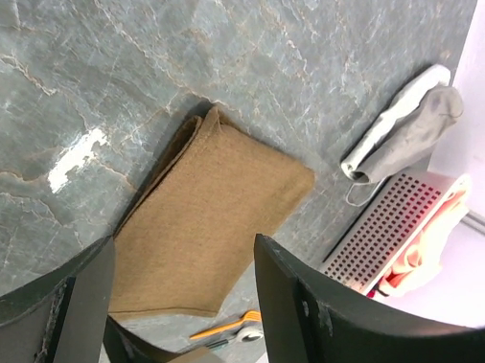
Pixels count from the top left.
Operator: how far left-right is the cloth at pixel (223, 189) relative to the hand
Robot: Right 38 millimetres
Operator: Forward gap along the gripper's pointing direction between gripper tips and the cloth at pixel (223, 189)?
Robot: 158 millimetres
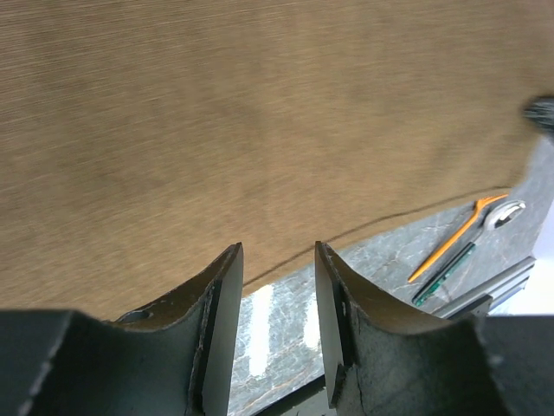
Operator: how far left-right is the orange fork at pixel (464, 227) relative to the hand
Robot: Right 220 millimetres
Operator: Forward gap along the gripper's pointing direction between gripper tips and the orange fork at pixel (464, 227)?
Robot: 159 millimetres
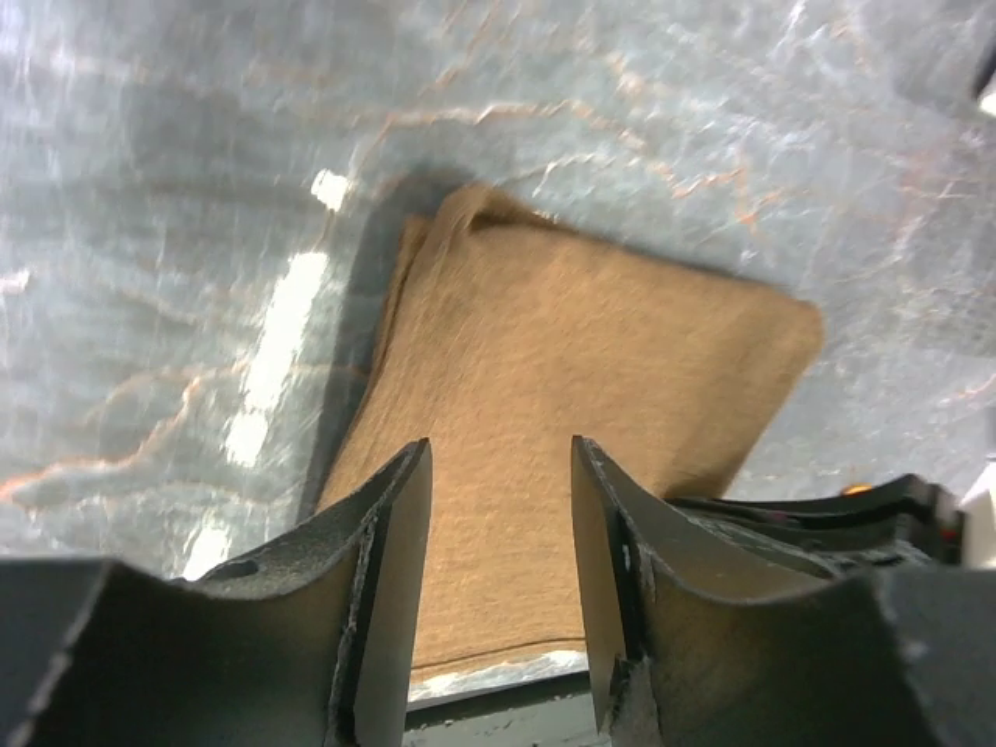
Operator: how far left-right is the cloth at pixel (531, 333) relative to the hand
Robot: Right 11 millimetres
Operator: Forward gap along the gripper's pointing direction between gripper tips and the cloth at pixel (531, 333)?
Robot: 83 millimetres
